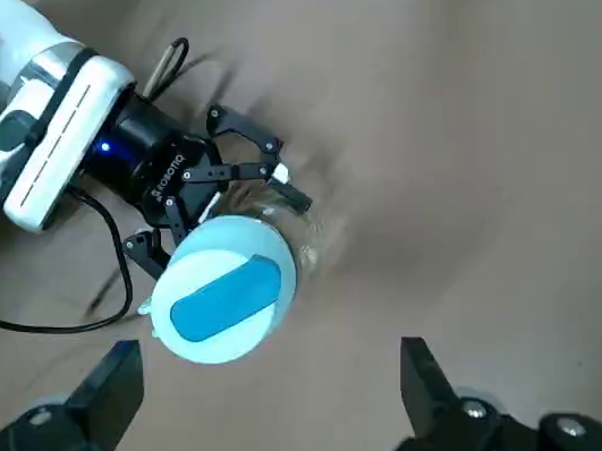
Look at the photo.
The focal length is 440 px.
Q1. I'm teleoperating. How do I nudge the gripper in its own frame to get to the lid seen at (x=225, y=289)?
A1. left by 25 mm / up by 4 mm / forward by 43 mm

